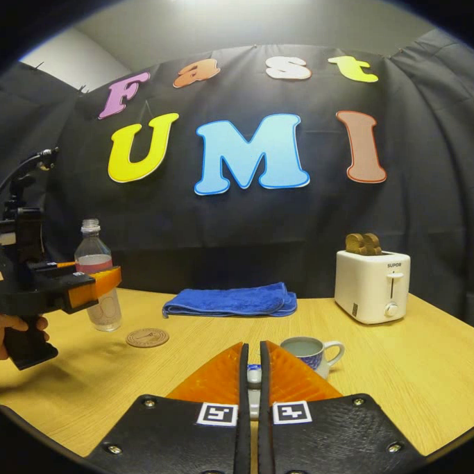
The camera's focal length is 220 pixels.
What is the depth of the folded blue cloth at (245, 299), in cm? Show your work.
Physical span ≈ 34.5 cm
Edge pixels: (170, 300), (296, 299)
Span in pixels = √((296 - 170)² + (300 - 299)²) = 126 px
Depth = focal length × physical span / span in pixels = 220 × 34.5 / 126 = 60.2 cm
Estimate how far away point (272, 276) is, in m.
0.666
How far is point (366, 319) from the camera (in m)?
0.400
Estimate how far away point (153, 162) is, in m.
0.653
